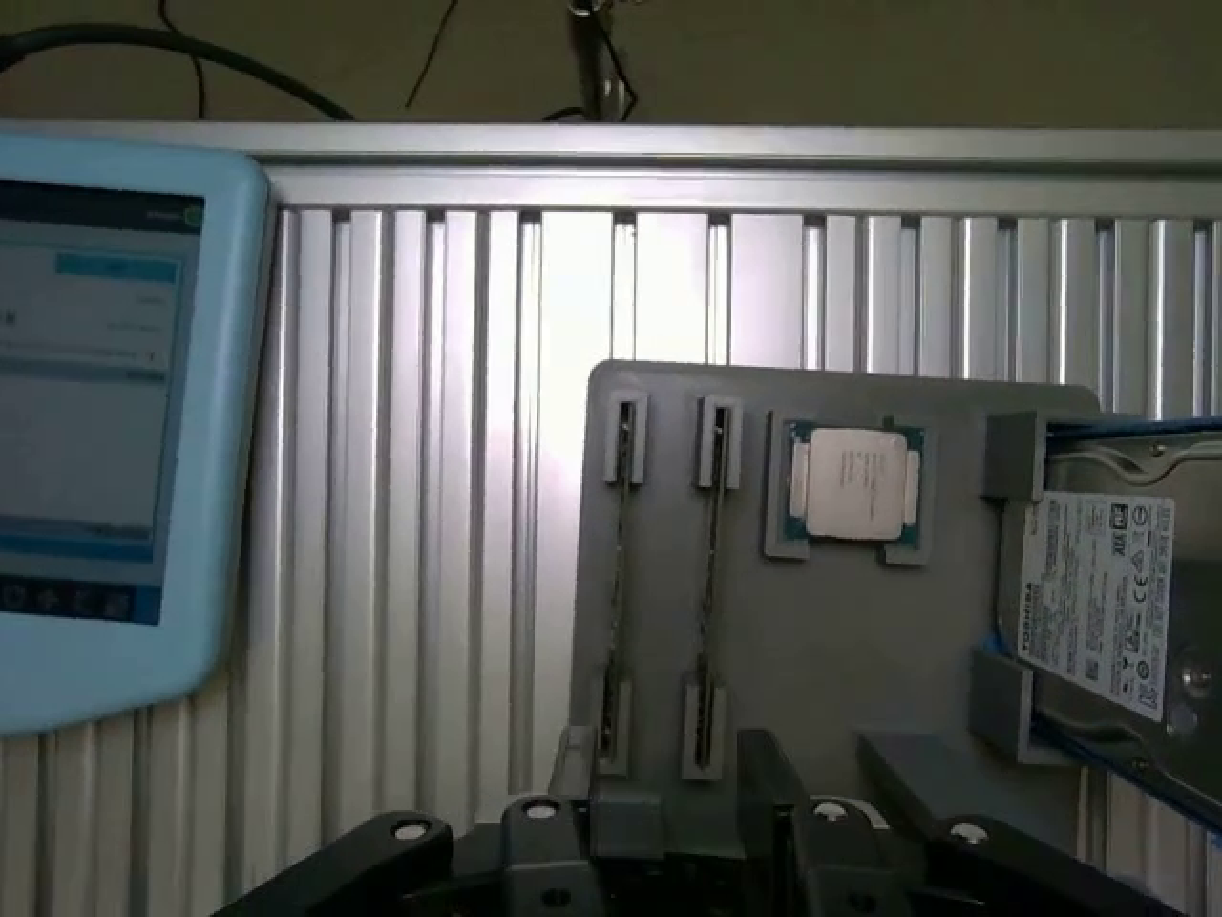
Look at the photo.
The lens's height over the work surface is 0.313 metres.
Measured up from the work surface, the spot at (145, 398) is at 0.032 metres.
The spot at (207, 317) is 0.035 metres above the work surface.
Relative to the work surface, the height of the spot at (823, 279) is 0.000 metres.
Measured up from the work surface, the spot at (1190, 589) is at 0.114 metres.
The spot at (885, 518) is 0.021 metres above the work surface.
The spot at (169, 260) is 0.031 metres above the work surface.
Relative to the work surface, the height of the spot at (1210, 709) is 0.122 metres.
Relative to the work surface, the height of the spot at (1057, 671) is 0.057 metres.
